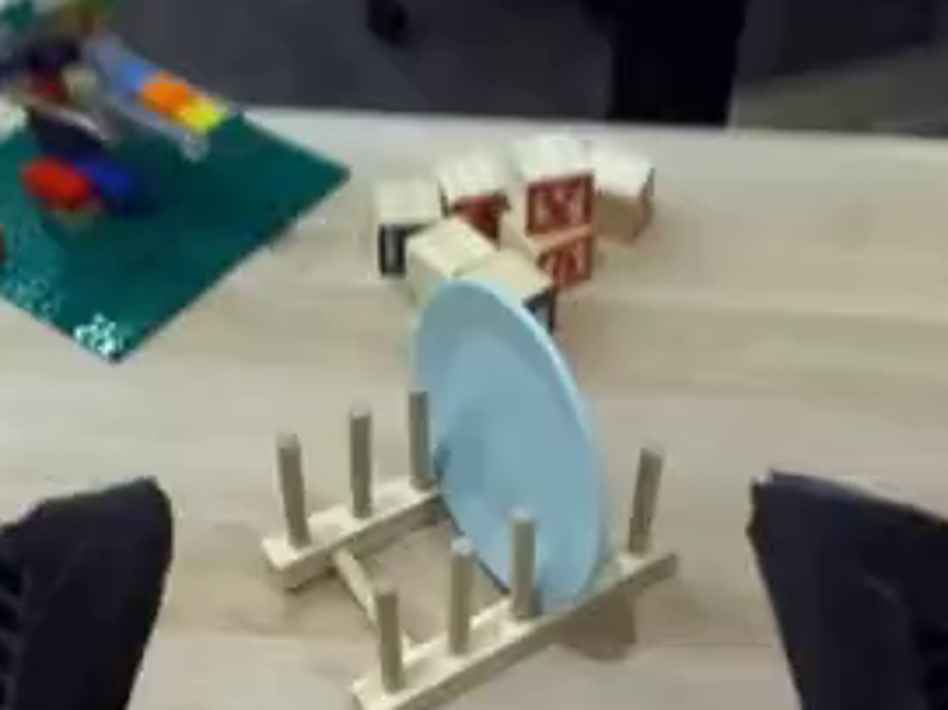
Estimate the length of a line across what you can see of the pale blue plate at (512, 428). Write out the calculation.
True size ≈ 11.1 cm
Opposite edges: (467, 281), (556, 608)
Size in pixels = √((556 - 467)² + (608 - 281)²) = 339 px
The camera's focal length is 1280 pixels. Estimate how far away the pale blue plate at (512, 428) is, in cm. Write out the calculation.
Depth = focal length · true size / size in pixels = 1280 · 11.1 / 339 = 41.9 cm
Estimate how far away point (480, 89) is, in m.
2.199
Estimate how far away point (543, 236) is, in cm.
55.1
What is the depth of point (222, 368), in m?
0.540
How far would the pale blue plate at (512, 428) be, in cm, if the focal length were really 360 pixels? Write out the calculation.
Depth = focal length · true size / size in pixels = 360 · 11.1 / 339 = 11.8 cm
